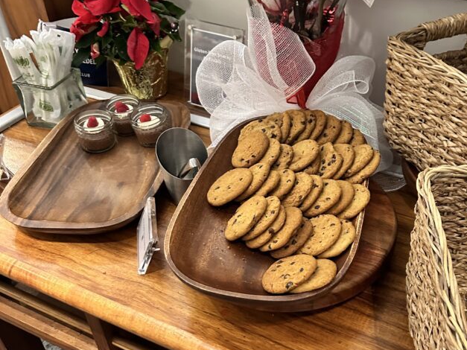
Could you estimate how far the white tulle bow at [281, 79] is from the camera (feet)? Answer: Approximately 4.6 feet.
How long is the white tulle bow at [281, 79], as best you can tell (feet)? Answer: It measures roughly 1.2 feet.
